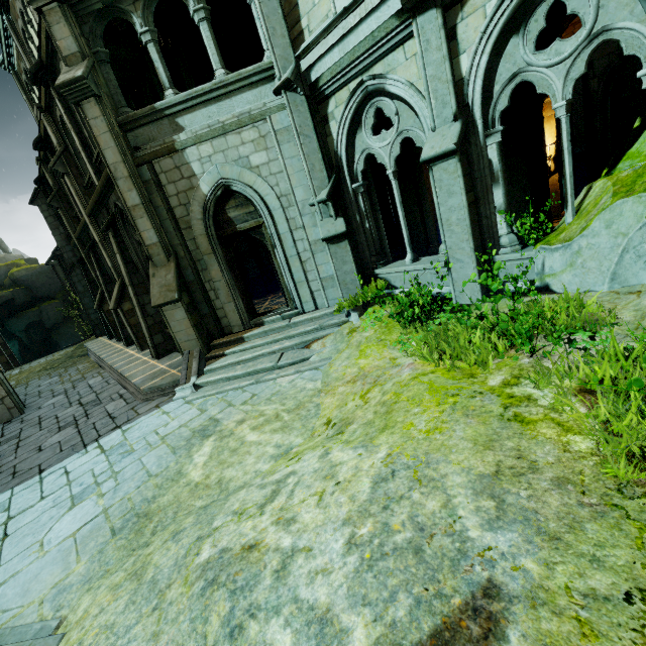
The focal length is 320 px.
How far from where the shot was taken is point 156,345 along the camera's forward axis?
11.1m

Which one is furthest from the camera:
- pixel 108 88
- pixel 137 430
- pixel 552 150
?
pixel 552 150

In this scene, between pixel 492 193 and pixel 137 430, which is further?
pixel 137 430

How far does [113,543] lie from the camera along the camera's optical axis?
166 inches

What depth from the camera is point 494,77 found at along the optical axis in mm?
5359

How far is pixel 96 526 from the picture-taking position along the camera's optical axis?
15.2ft

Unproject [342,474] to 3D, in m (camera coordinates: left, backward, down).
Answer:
(-0.21, -3.38, 1.59)

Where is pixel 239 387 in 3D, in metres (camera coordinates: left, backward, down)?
(1.96, -7.61, 1.51)

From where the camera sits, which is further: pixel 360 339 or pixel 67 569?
pixel 360 339

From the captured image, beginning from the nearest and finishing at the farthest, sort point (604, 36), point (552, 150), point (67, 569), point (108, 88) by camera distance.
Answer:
point (67, 569), point (604, 36), point (108, 88), point (552, 150)

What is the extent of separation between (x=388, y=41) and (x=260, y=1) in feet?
10.2

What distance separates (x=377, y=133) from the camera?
1025 centimetres

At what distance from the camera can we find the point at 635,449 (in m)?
2.28

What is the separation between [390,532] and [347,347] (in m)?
5.10

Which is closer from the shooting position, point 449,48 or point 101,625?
point 101,625

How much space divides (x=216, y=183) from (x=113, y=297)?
24.6 ft

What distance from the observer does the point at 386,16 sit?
567cm

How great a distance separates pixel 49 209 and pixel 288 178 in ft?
60.2

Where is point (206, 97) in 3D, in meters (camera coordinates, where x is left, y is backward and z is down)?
(2.83, -7.85, -5.48)

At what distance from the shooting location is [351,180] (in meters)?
8.09

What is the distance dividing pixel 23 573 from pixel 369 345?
244 inches

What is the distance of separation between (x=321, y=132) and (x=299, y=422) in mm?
6672

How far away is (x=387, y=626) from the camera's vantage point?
1875mm
